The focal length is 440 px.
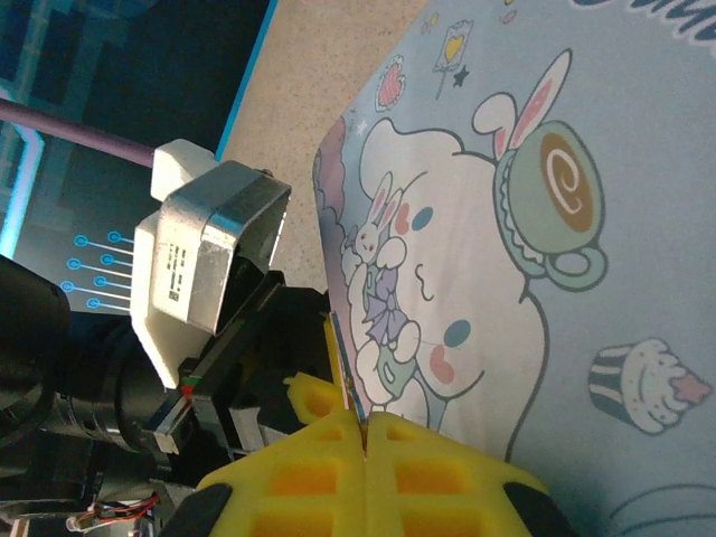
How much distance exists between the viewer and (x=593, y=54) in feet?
0.274

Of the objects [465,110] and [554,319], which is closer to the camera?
[554,319]

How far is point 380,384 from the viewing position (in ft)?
0.382

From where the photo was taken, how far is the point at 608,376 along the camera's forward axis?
0.069 m

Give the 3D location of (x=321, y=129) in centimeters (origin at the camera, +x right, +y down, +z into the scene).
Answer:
(-3.2, -12.0, 36.4)

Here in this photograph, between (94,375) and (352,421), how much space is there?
0.142 meters

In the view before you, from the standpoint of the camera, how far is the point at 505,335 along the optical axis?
0.286 ft

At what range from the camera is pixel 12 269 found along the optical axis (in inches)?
6.31

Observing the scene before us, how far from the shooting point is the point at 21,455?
13.74 inches

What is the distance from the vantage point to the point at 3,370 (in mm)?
148

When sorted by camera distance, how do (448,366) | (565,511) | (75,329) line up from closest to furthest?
(565,511) → (448,366) → (75,329)

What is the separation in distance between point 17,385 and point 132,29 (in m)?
0.584

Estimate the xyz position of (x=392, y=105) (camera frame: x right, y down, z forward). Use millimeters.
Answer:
(10, -54, 140)

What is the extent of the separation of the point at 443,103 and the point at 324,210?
62mm

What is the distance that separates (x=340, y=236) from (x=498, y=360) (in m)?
0.079

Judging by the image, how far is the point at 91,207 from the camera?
0.626 meters

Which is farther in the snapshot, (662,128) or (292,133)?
(292,133)

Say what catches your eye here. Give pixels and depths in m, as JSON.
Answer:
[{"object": "key", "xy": [341, 358], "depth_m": 0.136}, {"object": "tin", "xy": [537, 224], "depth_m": 0.086}]
